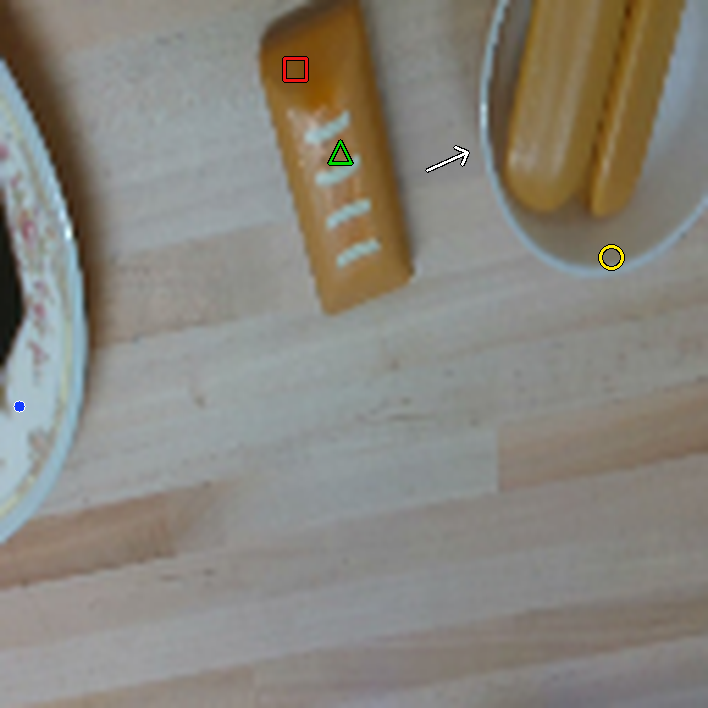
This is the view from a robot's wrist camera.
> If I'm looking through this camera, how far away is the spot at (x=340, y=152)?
Roughly 309 mm
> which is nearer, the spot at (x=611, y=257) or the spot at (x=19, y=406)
The spot at (x=611, y=257)
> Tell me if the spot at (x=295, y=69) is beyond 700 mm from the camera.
No
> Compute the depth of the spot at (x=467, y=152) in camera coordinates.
Roughly 333 mm
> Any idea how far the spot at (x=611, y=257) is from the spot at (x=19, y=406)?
Roughly 306 mm
